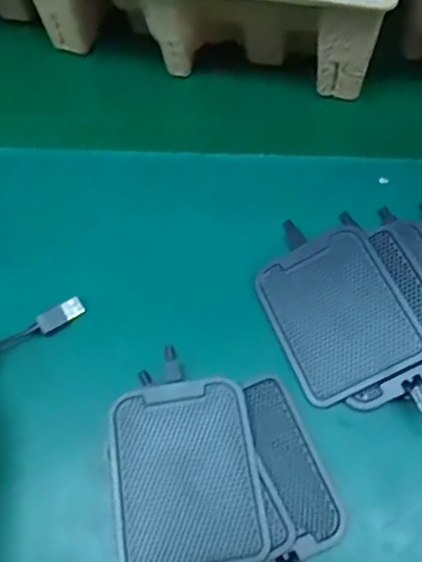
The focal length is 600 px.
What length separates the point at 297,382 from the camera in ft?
1.205

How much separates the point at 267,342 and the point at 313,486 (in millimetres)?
91

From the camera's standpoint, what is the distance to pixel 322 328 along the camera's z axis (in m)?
0.374

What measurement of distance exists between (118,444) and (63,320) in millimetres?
92

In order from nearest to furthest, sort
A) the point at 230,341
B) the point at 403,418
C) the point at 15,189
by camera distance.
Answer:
the point at 403,418 < the point at 230,341 < the point at 15,189

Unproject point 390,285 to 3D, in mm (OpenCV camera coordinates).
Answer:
(111, 3, 368)

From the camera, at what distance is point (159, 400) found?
1.150ft

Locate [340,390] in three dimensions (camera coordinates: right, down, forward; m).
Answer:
(0.077, 0.065, 0.359)

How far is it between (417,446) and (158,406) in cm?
15.3

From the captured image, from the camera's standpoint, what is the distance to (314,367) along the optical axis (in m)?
0.367

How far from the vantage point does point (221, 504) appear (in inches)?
12.94

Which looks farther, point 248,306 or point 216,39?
point 216,39

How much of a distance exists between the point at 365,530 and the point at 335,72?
312mm

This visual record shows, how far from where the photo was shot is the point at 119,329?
15.85 inches

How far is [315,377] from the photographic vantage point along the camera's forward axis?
0.364m

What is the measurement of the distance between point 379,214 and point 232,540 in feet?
0.749

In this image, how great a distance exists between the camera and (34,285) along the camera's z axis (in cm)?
40.6

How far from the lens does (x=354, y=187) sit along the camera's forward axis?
0.421 metres

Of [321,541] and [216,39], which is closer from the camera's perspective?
[321,541]

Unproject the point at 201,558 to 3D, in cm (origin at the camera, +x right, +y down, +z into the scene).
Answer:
(-0.5, 14.3, 31.8)

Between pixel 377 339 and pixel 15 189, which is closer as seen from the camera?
pixel 377 339

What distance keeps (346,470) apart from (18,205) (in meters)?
0.283

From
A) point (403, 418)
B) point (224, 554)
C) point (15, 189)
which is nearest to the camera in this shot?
point (224, 554)
